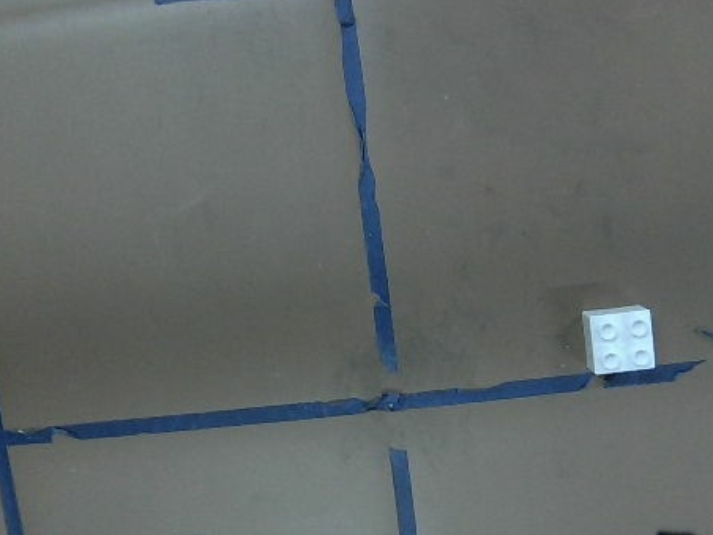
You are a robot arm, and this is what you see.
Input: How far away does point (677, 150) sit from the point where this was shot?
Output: 38.6 cm
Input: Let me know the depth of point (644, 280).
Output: 39.5 cm
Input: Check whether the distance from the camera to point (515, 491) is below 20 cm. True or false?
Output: false
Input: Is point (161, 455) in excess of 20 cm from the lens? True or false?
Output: true
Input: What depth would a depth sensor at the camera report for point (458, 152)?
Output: 39.8 cm
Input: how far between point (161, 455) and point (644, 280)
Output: 29.4 cm
